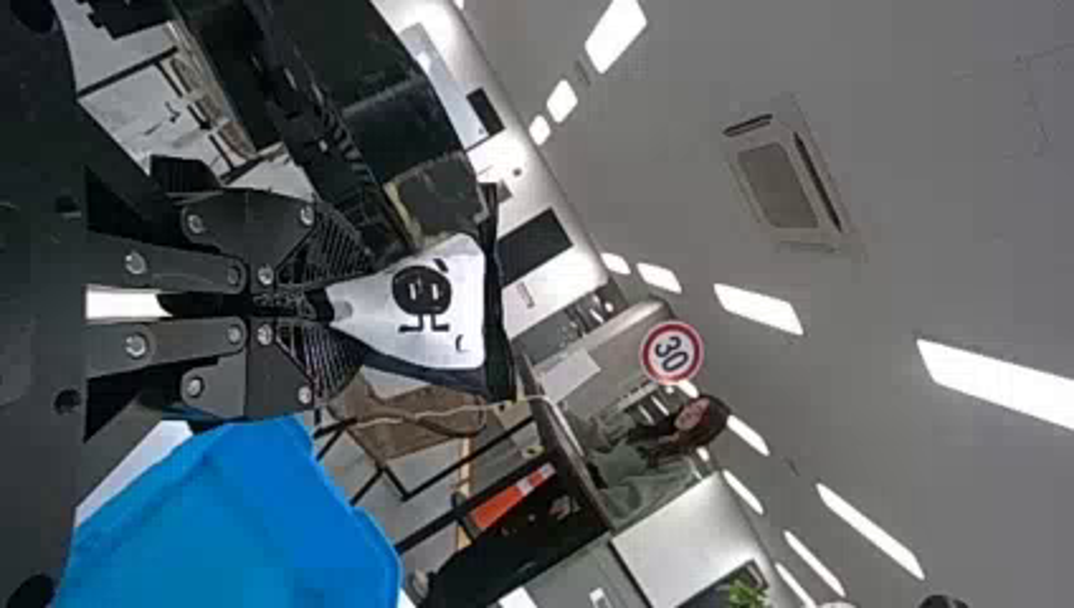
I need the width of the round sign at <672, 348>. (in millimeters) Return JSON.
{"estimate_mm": 425}
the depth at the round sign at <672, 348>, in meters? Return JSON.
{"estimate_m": 3.910}
